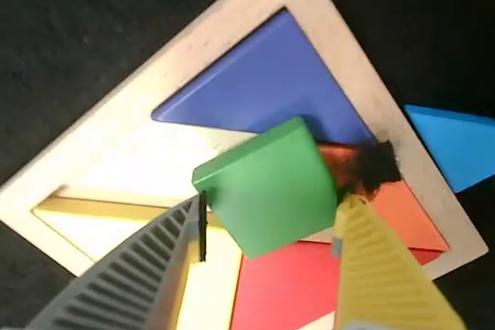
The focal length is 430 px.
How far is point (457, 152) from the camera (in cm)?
12.5
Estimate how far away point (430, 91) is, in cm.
12.3
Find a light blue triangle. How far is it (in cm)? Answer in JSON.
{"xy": [472, 144], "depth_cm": 12.3}
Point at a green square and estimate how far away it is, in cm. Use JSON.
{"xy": [266, 185], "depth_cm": 11.9}
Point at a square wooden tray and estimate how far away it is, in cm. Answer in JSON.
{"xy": [116, 131], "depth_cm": 12.1}
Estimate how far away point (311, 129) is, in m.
0.121
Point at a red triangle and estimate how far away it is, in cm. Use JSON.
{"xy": [278, 303], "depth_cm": 15.4}
